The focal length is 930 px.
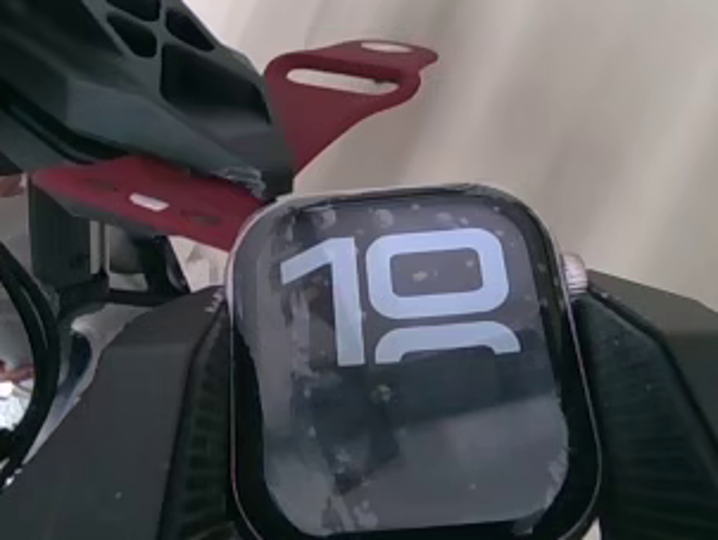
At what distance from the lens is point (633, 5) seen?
0.21 m

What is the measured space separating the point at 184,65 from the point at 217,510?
6.3cm

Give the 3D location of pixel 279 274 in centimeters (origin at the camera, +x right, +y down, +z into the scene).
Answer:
(-0.8, 0.0, 9.4)

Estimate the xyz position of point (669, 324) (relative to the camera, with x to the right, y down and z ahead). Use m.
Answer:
(0.026, 0.005, 0.083)

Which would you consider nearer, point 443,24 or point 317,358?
point 317,358

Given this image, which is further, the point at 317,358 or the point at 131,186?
the point at 131,186

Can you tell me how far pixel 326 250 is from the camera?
9.4 cm

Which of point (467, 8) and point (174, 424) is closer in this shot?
point (174, 424)

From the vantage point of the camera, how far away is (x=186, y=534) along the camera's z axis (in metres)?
0.07

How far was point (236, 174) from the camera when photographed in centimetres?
11.2

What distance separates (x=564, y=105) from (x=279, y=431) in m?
0.15

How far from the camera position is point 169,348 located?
0.08 meters

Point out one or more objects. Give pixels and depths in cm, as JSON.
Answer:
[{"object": "maroon strap", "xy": [341, 96], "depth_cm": 15.3}]

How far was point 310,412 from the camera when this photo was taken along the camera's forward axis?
0.288 ft

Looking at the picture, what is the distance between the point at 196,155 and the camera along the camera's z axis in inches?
4.49

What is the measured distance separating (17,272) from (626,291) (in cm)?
29.0

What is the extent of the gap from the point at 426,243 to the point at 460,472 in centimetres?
2.2

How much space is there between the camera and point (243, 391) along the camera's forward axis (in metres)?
0.09
